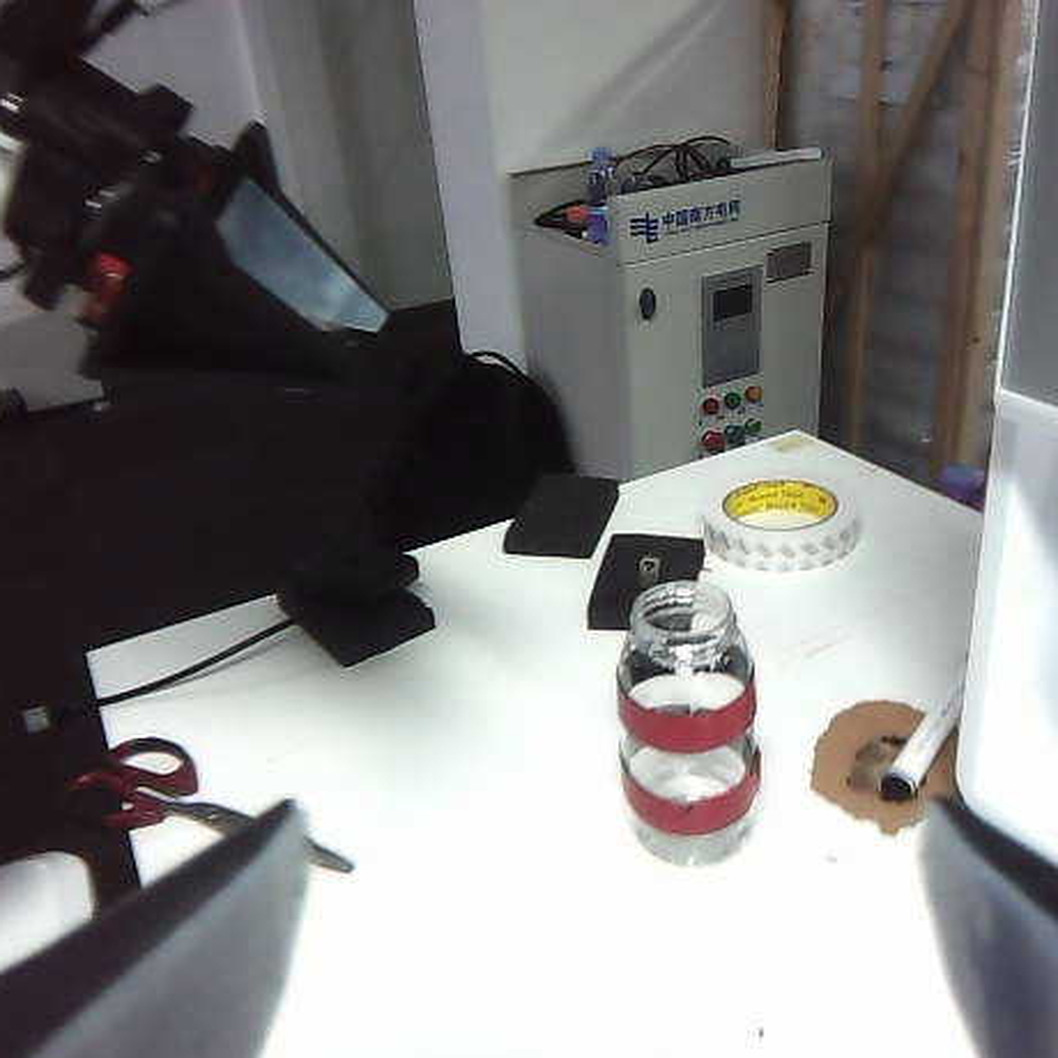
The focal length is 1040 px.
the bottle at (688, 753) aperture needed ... 5.7 cm.
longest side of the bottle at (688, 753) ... 13.4 cm.
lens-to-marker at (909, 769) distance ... 52.8 cm.
